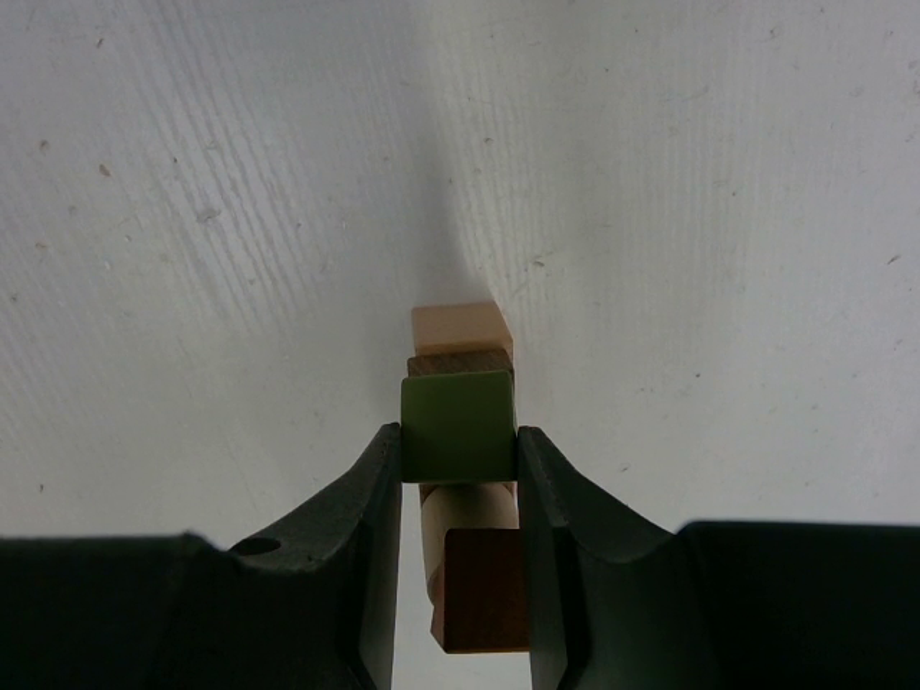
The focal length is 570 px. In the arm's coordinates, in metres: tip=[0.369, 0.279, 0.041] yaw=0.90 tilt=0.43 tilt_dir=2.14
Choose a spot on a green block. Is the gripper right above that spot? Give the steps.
Green block: at (457, 416)
Spot straight below the gripper: (466, 422)
Gap right in the picture ≈ -0.002 m
Gap up in the picture ≈ 0.003 m
Picture right, in the arm's axes = (cos(yaw), sin(yaw)) = (cos(0.90), sin(0.90)) = (0.622, 0.783)
Picture up, in the arm's axes = (-sin(yaw), cos(yaw)) = (-0.783, 0.622)
Move = gap right × picture right + gap up × picture up = -0.002 × (0.622, 0.783) + 0.003 × (-0.783, 0.622) = (-0.004, 0.000) m
Goal = tip + move = (0.369, 0.279) + (-0.004, 0.000) = (0.365, 0.279) m
Distance to move = √((-0.004)² + 0.000²) = 0.004 m
Lined up (within 0.02 m)? 0.004 < 0.02, so yes
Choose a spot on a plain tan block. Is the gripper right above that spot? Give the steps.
Plain tan block: at (446, 329)
Spot straight below the gripper: (466, 422)
Gap right in the picture ≈ 0.000 m
Gap up in the picture ≈ 0.009 m
Picture right, in the arm's axes = (cos(yaw), sin(yaw)) = (cos(0.90), sin(0.90)) = (0.622, 0.783)
Picture up, in the arm's axes = (-sin(yaw), cos(yaw)) = (-0.783, 0.622)
Move = gap right × picture right + gap up × picture up = 0.000 × (0.622, 0.783) + 0.009 × (-0.783, 0.622) = (-0.007, 0.006) m
Goal = tip + move = (0.369, 0.279) + (-0.007, 0.006) = (0.362, 0.285) m
Distance to move = √((-0.007)² + 0.006²) = 0.009 m
Lined up (within 0.02 m)? 0.009 < 0.02, so yes
